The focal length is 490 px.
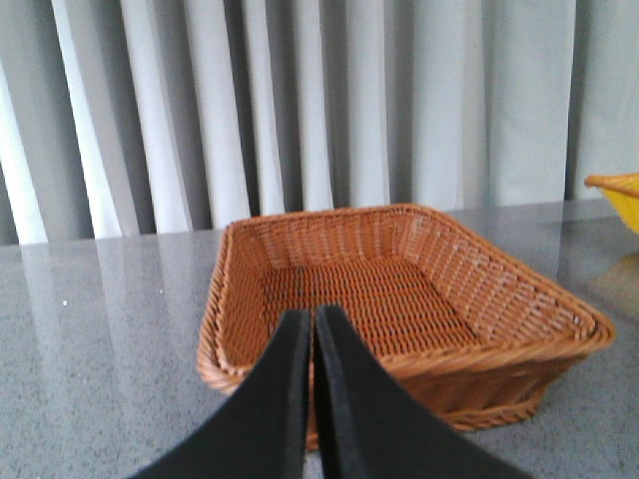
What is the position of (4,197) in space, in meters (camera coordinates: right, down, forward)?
(-0.465, -0.030, 0.728)

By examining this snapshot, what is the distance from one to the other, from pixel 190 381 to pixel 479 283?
244mm

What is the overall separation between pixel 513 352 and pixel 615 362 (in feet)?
0.52

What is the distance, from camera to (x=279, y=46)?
0.71 metres

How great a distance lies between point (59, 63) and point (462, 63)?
22.73 inches

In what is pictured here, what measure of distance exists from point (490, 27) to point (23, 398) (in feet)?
2.32

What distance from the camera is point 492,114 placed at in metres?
0.74

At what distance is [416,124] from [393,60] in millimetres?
101

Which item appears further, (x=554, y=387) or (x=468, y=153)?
(x=468, y=153)

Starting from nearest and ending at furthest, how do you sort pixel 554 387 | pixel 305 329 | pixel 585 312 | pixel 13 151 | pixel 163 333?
pixel 305 329, pixel 585 312, pixel 554 387, pixel 163 333, pixel 13 151

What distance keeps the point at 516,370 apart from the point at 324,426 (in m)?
0.22

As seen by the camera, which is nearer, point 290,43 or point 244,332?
point 244,332

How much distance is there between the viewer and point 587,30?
69.8cm

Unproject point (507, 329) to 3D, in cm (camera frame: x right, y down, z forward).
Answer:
(13.7, 8.2, 36.1)

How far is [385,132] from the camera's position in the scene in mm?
742

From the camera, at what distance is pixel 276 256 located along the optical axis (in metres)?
0.55

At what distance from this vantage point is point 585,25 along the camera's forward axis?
69.7 cm

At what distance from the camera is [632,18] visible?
67.6 centimetres

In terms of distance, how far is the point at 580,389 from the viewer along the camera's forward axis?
1.097 feet

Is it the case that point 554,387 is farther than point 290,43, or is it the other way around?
point 290,43

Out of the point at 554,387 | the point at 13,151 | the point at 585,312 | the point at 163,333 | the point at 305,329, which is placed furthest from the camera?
the point at 13,151

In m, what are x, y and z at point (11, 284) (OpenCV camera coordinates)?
(-0.361, 0.079, 0.578)

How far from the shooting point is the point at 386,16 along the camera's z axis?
700mm
